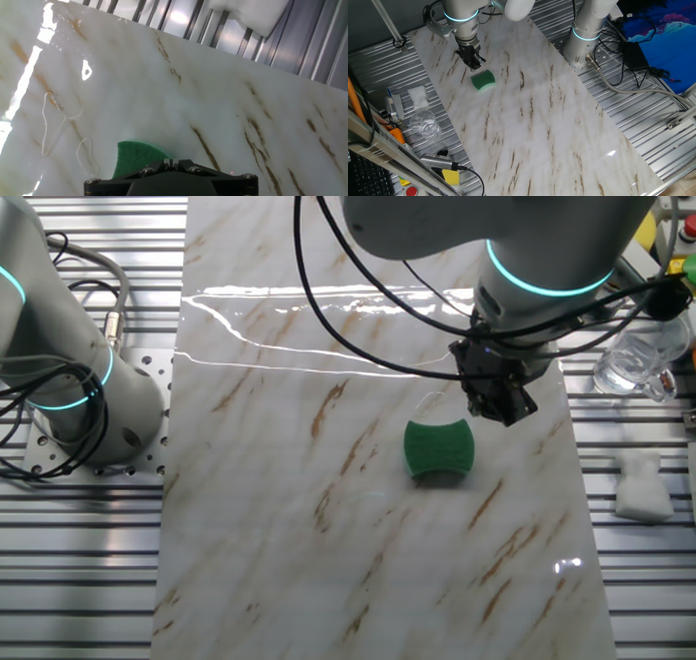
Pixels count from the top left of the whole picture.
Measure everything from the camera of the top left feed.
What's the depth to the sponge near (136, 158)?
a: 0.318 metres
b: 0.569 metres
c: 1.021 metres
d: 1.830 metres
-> a
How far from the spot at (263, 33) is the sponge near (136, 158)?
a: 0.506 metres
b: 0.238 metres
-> b
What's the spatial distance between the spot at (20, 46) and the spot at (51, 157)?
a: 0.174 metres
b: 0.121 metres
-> a
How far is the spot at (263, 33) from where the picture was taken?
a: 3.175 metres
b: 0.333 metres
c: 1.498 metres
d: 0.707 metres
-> b
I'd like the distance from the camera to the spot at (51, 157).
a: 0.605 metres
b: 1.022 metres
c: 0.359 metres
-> c
